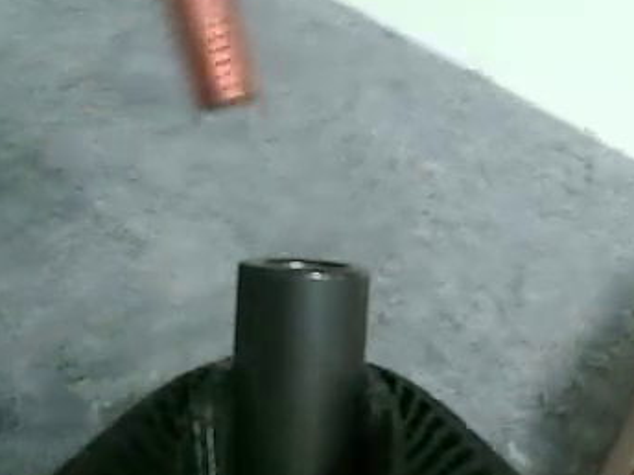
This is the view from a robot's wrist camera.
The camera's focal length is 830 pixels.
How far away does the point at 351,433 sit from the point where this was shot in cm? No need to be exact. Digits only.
12
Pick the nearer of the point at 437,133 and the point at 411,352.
point at 411,352
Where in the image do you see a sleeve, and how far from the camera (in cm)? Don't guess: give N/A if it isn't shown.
297,391, 11 centimetres
